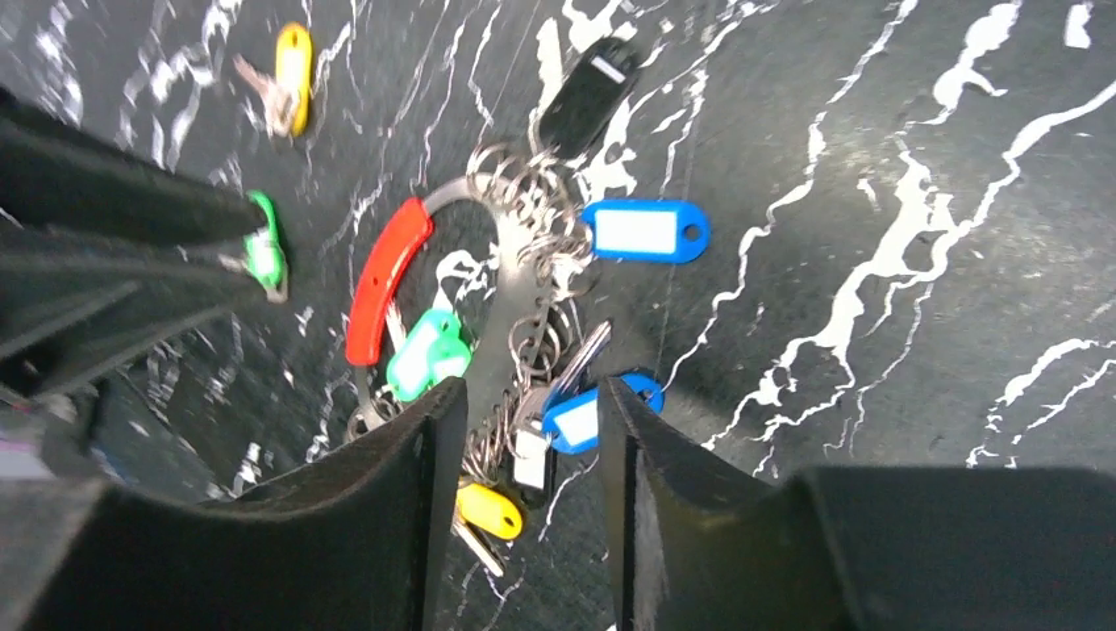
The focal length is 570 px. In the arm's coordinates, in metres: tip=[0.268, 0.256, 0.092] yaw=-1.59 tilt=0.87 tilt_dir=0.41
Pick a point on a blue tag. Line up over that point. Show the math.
Blue tag: at (645, 230)
Spot straight below the gripper: (625, 347)
Gap right in the picture ≈ 0.009 m
Gap up in the picture ≈ 0.043 m
Picture right, in the arm's axes = (cos(yaw), sin(yaw)) = (cos(-1.59), sin(-1.59)) = (-0.019, -1.000)
Picture up, in the arm's axes = (-sin(yaw), cos(yaw)) = (1.000, -0.019)
Move = gap right * picture right + gap up * picture up = 0.009 * (-0.019, -1.000) + 0.043 * (1.000, -0.019) = (0.043, -0.010) m
Target = tip + move = (0.268, 0.256) + (0.043, -0.010) = (0.311, 0.246) m
Length of the move = sqrt(0.043^2 + (-0.010)^2) = 0.044 m
Lined up already (within 0.02 m)? 0.044 >= 0.02, so no
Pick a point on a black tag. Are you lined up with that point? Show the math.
Black tag: at (598, 84)
Spot straight below the gripper: (625, 347)
Gap right in the picture ≈ -0.009 m
Gap up in the picture ≈ 0.097 m
Picture right, in the arm's axes = (cos(yaw), sin(yaw)) = (cos(-1.59), sin(-1.59)) = (-0.019, -1.000)
Picture up, in the arm's axes = (-sin(yaw), cos(yaw)) = (1.000, -0.019)
Move = gap right * picture right + gap up * picture up = -0.009 * (-0.019, -1.000) + 0.097 * (1.000, -0.019) = (0.097, 0.007) m
Target = tip + move = (0.268, 0.256) + (0.097, 0.007) = (0.365, 0.263) m
Length of the move = sqrt(0.097^2 + 0.007^2) = 0.097 m
Lined up (within 0.02 m)? 0.097 >= 0.02, so no
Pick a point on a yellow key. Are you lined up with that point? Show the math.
Yellow key: at (490, 512)
Spot straight below the gripper: (625, 347)
Gap right in the picture ≈ -0.061 m
Gap up in the picture ≈ -0.077 m
Picture right, in the arm's axes = (cos(yaw), sin(yaw)) = (cos(-1.59), sin(-1.59)) = (-0.019, -1.000)
Picture up, in the arm's axes = (-sin(yaw), cos(yaw)) = (1.000, -0.019)
Move = gap right * picture right + gap up * picture up = -0.061 * (-0.019, -1.000) + (-0.077) * (1.000, -0.019) = (-0.076, 0.062) m
Target = tip + move = (0.268, 0.256) + (-0.076, 0.062) = (0.192, 0.318) m
Length of the move = sqrt((-0.076)^2 + 0.062^2) = 0.098 m
Lined up (within 0.02 m)? 0.098 >= 0.02, so no
